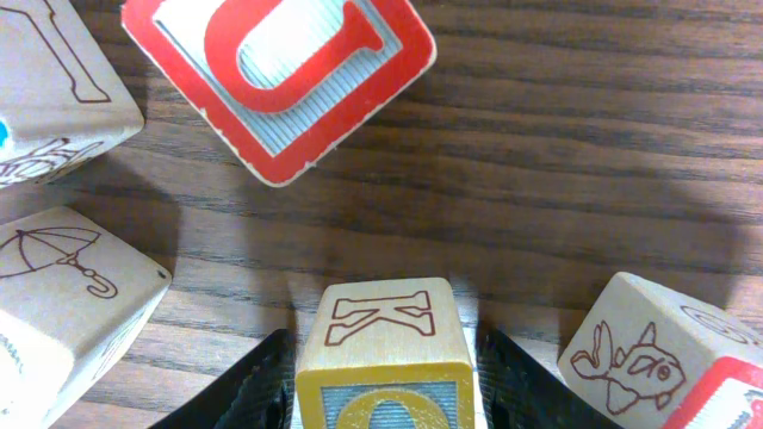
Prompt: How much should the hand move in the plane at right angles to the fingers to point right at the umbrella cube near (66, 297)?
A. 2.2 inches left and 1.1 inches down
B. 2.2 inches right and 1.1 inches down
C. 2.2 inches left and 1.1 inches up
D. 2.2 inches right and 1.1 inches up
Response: C. 2.2 inches left and 1.1 inches up

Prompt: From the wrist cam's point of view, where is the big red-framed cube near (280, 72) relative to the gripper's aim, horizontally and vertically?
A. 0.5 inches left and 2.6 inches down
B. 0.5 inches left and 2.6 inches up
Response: B. 0.5 inches left and 2.6 inches up

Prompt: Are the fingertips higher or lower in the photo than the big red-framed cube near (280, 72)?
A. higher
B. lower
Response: B. lower

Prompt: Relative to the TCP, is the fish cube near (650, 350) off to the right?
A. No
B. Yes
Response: B. Yes

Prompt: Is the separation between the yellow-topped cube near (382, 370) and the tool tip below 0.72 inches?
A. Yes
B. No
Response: B. No

